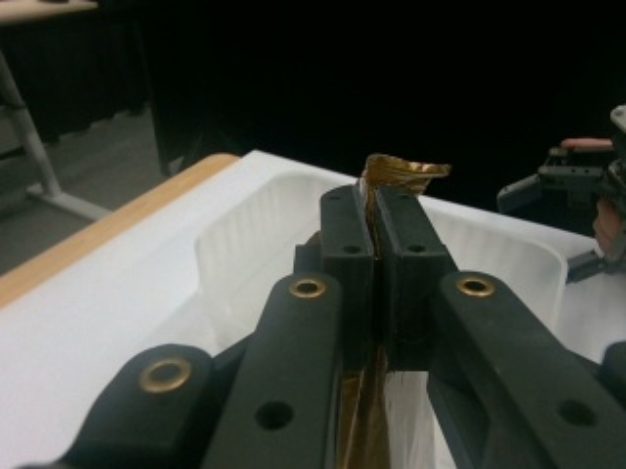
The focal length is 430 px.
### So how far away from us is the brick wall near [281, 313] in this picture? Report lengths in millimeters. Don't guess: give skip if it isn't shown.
skip

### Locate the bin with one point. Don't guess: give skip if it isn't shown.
[257, 223]

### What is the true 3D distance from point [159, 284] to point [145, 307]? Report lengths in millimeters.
About 31 millimetres.

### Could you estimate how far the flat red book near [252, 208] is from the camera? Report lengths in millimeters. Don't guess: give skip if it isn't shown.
skip

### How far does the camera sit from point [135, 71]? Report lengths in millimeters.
About 2601 millimetres.

